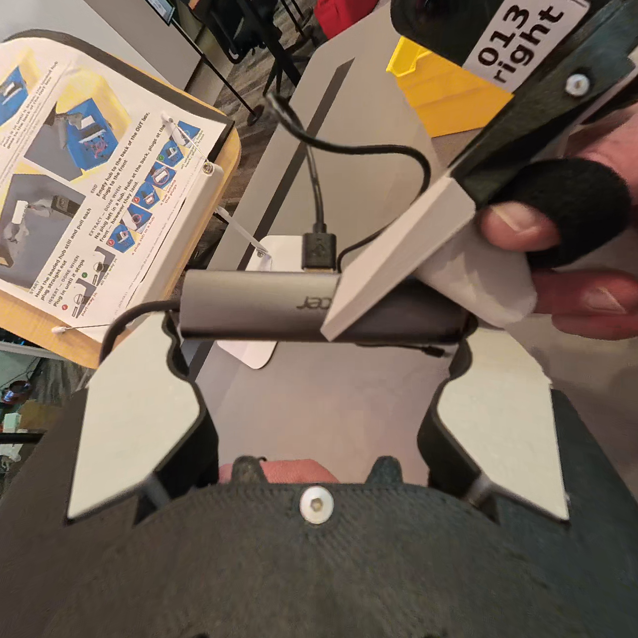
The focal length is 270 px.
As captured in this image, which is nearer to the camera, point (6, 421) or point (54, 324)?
point (54, 324)

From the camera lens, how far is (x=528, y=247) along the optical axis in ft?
0.284

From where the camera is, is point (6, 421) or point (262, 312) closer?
point (262, 312)

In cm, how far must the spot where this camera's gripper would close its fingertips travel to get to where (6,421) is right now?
434.3

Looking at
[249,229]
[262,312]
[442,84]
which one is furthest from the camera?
[249,229]

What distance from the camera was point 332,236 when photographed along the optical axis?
0.393 ft

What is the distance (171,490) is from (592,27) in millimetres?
174

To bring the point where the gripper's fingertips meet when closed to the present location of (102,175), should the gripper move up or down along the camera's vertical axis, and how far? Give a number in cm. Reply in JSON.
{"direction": "up", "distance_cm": 15.5}

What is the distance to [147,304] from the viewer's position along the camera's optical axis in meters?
0.116

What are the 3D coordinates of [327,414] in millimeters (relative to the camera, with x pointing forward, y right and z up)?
(307, 9, -110)

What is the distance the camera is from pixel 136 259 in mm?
301

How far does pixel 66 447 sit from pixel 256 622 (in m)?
0.057

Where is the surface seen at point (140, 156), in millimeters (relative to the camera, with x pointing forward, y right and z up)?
(312, -209, 190)

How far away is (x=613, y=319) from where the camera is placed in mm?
113

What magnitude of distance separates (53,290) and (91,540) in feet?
1.203

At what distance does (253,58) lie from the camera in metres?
3.640

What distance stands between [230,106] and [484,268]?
181.72 inches

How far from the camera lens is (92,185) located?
30.8 cm

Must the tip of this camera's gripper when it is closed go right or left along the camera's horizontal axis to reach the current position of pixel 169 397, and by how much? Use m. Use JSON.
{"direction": "left", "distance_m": 0.042}

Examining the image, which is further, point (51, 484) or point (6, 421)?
point (6, 421)

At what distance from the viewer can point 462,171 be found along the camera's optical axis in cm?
8.1

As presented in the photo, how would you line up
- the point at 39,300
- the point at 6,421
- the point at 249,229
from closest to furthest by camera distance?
the point at 39,300 → the point at 249,229 → the point at 6,421

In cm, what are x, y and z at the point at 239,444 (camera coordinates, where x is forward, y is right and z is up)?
(37.8, -11.2, -17.7)

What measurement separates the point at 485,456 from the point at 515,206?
2.91 inches

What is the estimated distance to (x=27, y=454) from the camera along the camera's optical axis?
2825 mm

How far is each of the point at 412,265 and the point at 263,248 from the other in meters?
0.404

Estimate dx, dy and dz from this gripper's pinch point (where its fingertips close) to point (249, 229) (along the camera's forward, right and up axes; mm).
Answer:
(433, -150, 183)
